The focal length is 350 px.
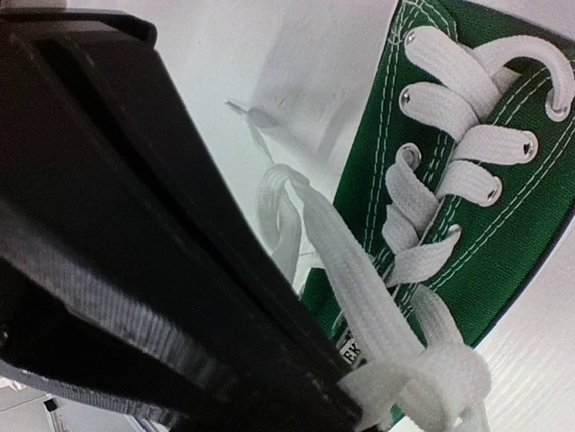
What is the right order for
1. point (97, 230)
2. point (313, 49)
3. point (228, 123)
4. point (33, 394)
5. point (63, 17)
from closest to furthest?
point (97, 230) → point (63, 17) → point (313, 49) → point (228, 123) → point (33, 394)

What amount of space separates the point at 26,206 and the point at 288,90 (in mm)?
155

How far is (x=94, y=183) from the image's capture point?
35mm

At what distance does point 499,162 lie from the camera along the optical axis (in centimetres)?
7.8

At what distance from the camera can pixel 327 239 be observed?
0.266ft

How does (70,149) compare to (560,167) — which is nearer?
(70,149)

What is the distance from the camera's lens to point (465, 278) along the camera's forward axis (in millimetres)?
98

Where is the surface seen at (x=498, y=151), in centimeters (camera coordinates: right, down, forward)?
(5.5, -1.6, 7.8)

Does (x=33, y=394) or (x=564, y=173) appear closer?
(x=564, y=173)

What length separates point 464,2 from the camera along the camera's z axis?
0.079 metres

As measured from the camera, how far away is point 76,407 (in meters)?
0.480

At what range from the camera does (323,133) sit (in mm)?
160

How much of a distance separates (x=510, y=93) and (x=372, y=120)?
0.148 ft

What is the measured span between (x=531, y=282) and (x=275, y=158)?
136 millimetres

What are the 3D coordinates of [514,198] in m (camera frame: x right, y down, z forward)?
(0.067, -0.005, 0.087)

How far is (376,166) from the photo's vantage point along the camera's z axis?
4.22 inches

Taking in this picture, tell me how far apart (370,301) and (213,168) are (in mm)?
41

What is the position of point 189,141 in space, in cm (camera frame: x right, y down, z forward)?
(-1.6, -1.2, 5.4)

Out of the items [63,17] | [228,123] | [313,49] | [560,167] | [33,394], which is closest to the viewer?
[63,17]

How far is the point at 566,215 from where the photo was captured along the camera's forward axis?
8.6 cm

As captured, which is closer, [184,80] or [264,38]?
[264,38]

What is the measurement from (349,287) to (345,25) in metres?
0.128

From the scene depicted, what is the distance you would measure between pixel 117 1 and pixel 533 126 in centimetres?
33.1
